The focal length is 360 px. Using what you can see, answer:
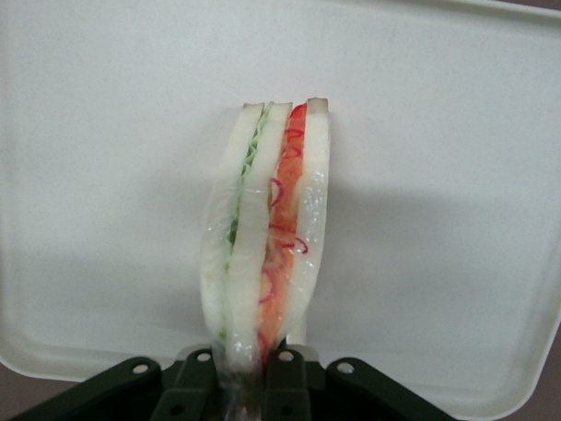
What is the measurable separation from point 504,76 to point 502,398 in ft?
0.748

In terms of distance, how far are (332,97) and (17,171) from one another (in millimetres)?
194

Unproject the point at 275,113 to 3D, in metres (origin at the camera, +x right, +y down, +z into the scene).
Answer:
(-0.002, -0.045, 0.168)

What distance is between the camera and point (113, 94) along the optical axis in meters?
0.206

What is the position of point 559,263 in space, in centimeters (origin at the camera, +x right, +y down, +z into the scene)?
(18.5, 3.6, 23.4)

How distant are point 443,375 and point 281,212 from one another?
0.680 feet

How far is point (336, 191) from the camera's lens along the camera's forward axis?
221mm

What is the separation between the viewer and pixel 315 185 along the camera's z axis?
5.49 inches

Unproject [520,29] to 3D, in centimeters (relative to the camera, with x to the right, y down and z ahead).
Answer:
(13.3, -10.1, 19.7)

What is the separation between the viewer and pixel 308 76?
0.669 ft

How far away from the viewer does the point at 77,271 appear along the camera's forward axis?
234 mm

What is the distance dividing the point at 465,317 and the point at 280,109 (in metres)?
0.192

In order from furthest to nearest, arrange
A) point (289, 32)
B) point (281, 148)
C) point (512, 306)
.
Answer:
point (512, 306) → point (289, 32) → point (281, 148)

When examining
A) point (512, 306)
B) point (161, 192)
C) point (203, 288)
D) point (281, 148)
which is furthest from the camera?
point (512, 306)

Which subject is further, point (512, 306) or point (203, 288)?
point (512, 306)

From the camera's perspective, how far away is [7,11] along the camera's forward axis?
0.195m

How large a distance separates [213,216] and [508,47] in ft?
0.624

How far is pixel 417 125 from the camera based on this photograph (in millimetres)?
211

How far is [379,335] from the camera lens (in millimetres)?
248

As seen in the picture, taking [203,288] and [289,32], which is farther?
[289,32]

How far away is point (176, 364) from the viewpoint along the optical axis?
4.75 inches

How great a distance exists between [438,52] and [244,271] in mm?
167
